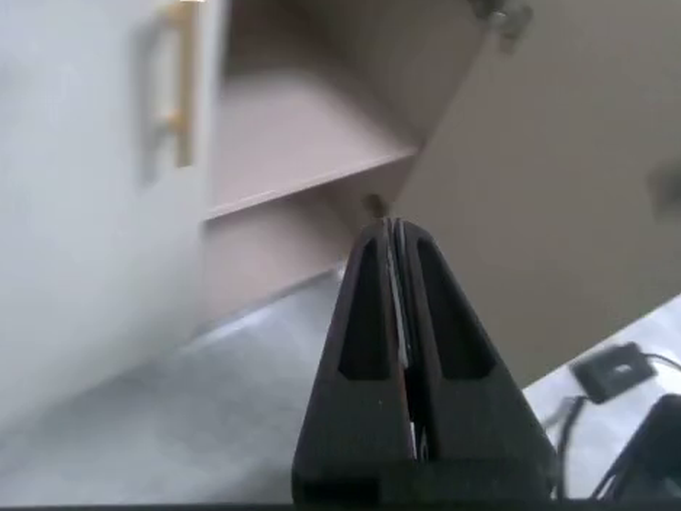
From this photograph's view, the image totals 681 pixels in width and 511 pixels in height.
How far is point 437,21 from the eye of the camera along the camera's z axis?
65.0 cm

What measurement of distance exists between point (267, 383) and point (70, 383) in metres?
0.337

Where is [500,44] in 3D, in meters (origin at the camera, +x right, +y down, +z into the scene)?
(0.202, -0.266, 0.588)

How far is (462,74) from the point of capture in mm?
646

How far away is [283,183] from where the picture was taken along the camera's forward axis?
0.628 m

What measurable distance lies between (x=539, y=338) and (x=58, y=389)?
70.7 centimetres

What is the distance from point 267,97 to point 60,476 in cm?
64.8

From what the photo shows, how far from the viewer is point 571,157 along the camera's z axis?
579 mm

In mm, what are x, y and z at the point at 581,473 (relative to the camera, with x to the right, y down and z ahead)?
(499, 453, 946)

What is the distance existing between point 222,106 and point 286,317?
0.443 meters

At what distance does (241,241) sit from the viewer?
2.883 ft

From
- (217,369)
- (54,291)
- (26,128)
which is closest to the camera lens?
(26,128)

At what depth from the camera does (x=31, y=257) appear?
0.413 metres

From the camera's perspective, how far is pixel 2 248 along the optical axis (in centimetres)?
38.6

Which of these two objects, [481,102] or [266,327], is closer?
[481,102]

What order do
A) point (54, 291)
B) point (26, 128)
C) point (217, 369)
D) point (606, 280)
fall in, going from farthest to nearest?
point (217, 369) > point (606, 280) > point (54, 291) > point (26, 128)

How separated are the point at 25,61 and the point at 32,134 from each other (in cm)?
5.5

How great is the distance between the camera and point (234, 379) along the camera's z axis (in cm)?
86.8

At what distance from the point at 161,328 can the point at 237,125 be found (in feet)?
1.008

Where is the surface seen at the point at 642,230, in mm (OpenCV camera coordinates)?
(363, -30, 549)

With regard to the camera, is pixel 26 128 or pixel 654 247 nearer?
pixel 26 128

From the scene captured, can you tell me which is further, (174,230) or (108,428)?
(108,428)

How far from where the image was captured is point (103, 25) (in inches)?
11.52
